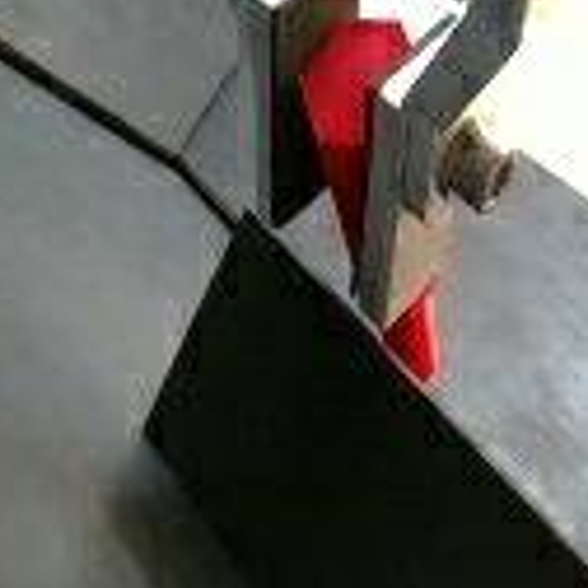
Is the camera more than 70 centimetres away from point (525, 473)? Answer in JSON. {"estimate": false}
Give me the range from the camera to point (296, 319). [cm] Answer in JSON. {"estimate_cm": 15.9}
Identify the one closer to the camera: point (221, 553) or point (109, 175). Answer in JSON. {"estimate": "point (221, 553)"}
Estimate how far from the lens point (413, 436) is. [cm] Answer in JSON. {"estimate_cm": 14.0}
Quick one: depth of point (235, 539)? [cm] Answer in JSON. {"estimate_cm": 15.8}
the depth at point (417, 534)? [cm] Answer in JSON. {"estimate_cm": 13.5}
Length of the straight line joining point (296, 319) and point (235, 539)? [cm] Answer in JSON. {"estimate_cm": 3.8}
